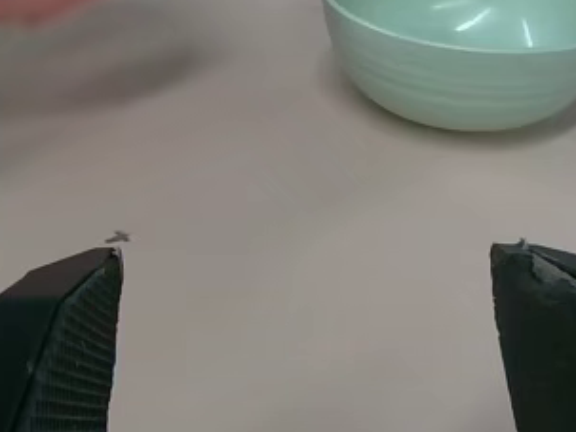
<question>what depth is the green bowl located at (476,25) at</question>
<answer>I'd estimate 0.38 meters.</answer>
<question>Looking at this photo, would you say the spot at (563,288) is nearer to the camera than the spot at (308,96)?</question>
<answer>yes</answer>
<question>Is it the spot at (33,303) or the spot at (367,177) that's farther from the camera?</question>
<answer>Farther: the spot at (367,177)</answer>
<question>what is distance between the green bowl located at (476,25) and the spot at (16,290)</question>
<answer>About 0.34 meters.</answer>
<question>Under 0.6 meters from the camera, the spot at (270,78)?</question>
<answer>yes</answer>
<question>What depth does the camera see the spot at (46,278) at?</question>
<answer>The camera is 0.08 meters from the spot at (46,278).</answer>
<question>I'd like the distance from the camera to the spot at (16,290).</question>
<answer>Looks like 0.08 meters.</answer>
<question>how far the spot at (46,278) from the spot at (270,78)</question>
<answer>Around 0.29 meters.</answer>
